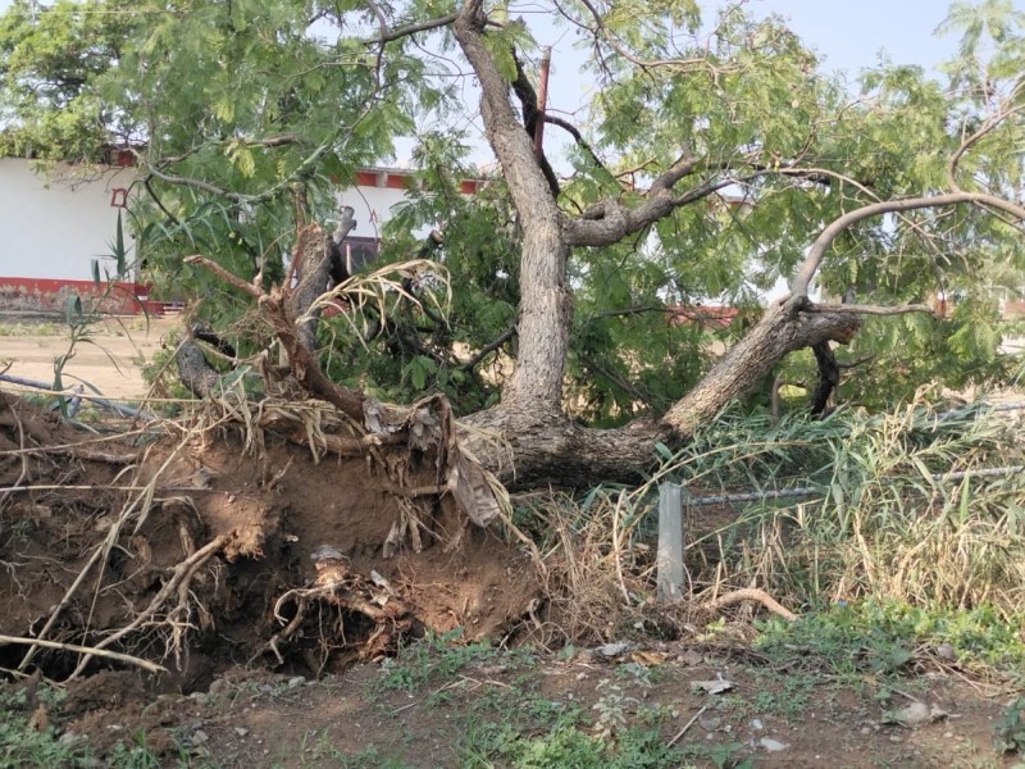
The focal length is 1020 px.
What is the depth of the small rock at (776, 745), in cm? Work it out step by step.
Edges: (759, 739), (787, 749)
True size ≈ 9.8 cm
Apparent size = √((787 − 759)² + (749 − 739)²) = 30 px
Distance = focal length × true size / apparent size = 1020 × 9.8 / 30 = 333.2 cm
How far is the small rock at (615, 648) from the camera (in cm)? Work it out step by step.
Edges: (594, 654), (632, 646)
True size ≈ 16.3 cm
Apparent size = √((632 − 594)² + (654 − 646)²) = 39 px
Distance = focal length × true size / apparent size = 1020 × 16.3 / 39 = 426.3 cm
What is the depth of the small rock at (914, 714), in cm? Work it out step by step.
Edges: (882, 723), (939, 707)
True size ≈ 21.3 cm
Apparent size = √((939 − 882)² + (723 − 707)²) = 59 px
Distance = focal length × true size / apparent size = 1020 × 21.3 / 59 = 368.2 cm
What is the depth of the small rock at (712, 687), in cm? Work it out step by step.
Edges: (690, 688), (733, 685)
True size ≈ 16.3 cm
Apparent size = √((733 − 690)² + (688 − 685)²) = 43 px
Distance = focal length × true size / apparent size = 1020 × 16.3 / 43 = 386.7 cm
